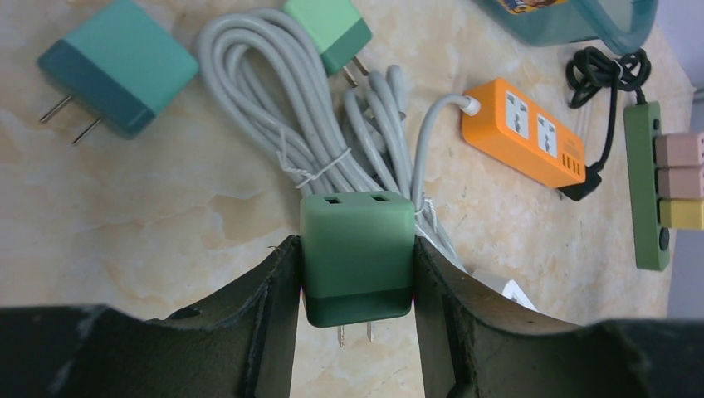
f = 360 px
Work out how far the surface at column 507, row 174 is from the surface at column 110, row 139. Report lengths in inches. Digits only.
12.4
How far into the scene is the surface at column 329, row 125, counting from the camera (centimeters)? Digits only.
18.9
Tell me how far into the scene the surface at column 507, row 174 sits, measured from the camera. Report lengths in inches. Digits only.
13.5
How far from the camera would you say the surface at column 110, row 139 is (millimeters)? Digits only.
165
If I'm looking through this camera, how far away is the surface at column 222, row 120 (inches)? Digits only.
7.6
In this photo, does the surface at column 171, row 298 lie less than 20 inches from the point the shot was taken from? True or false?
true
